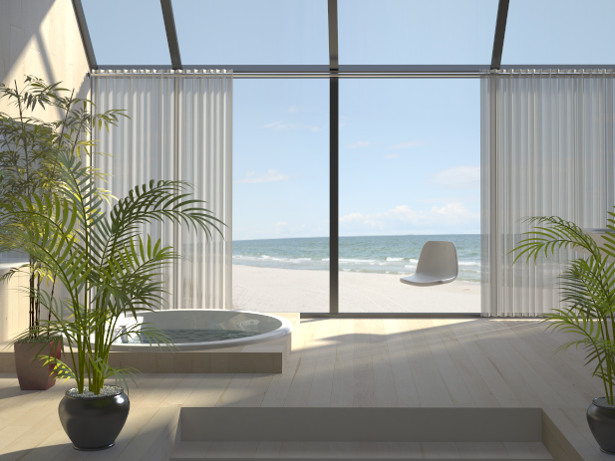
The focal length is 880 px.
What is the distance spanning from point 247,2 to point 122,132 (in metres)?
10.6

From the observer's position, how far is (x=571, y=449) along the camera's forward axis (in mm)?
3882

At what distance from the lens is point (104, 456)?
381 cm

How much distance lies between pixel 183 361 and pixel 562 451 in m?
2.35

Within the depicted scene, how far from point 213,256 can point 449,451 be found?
3.57m

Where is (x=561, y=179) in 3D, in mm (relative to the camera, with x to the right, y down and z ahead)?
(2135, -425, 7312)

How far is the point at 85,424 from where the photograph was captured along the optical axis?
12.5ft

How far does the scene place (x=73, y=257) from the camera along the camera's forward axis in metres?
3.76

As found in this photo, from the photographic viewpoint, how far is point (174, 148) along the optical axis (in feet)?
24.6

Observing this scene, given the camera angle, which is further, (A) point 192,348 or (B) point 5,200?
(A) point 192,348

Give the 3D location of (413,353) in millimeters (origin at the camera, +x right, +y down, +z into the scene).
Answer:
(709, 823, 5957)

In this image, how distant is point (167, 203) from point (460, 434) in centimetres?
190

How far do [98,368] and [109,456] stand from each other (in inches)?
14.3

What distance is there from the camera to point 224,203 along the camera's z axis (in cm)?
746

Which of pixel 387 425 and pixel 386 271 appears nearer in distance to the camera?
pixel 387 425

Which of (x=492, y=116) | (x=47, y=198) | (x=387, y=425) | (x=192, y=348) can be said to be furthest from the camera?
(x=492, y=116)

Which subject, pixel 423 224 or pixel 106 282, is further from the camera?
pixel 423 224

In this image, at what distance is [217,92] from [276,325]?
2131 mm

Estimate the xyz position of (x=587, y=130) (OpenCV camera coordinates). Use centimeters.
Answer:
(235, -83, 725)

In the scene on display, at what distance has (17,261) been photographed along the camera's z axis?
6.16 metres

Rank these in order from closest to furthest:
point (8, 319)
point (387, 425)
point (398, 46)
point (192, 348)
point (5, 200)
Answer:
point (387, 425) → point (5, 200) → point (192, 348) → point (8, 319) → point (398, 46)

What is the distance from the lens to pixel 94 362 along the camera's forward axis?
11.9ft

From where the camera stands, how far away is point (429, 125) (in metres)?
17.5
